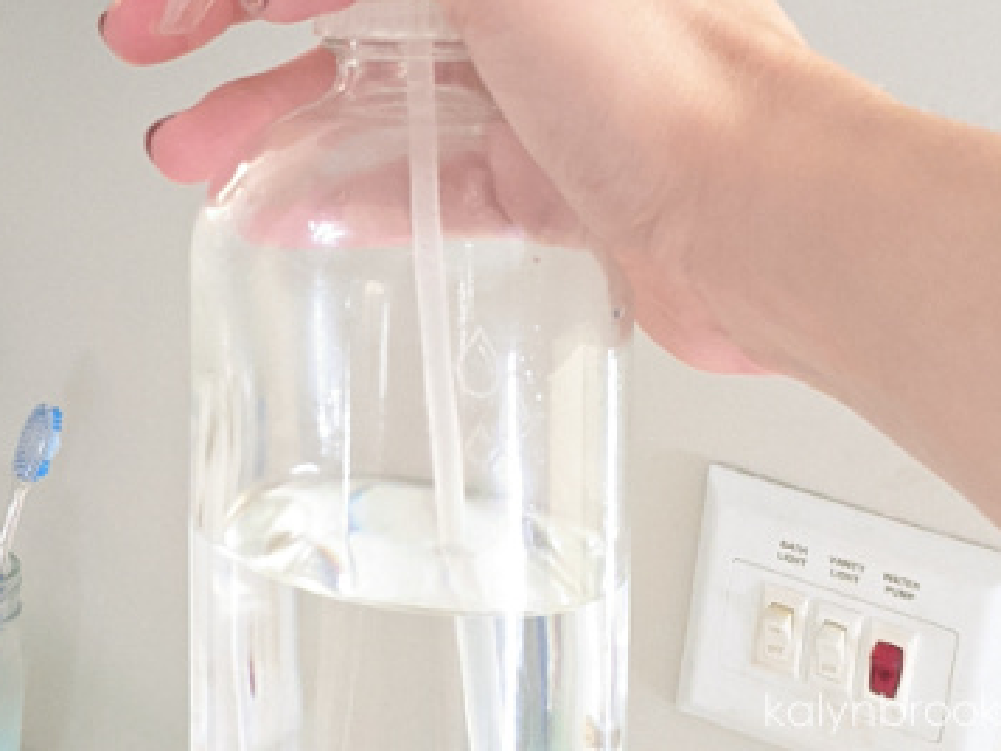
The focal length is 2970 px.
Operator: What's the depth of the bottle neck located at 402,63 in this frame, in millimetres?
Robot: 566 millimetres, roughly.
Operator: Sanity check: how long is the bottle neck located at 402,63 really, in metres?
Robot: around 0.027 metres
